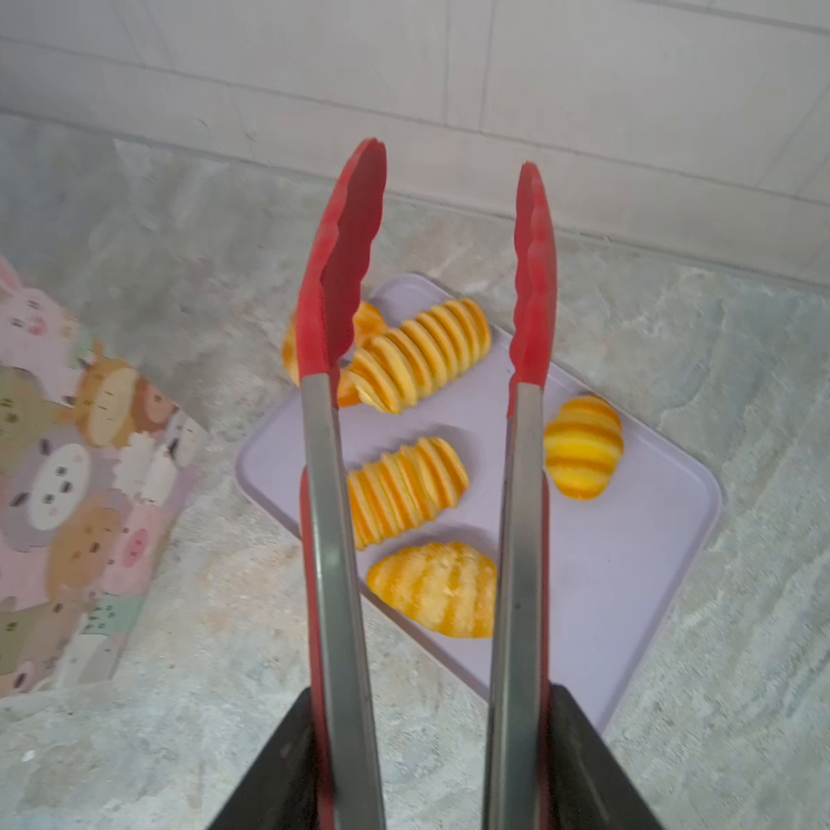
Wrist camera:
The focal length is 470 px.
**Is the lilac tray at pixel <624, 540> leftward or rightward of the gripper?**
Right

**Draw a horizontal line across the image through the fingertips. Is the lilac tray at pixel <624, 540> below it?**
No

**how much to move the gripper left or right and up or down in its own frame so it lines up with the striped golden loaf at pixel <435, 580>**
Right 0.6 cm and down 15.8 cm

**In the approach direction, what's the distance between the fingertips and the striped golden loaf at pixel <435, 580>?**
21.6 cm

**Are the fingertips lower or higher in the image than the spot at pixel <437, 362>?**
Lower

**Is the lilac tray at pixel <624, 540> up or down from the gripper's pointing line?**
Down

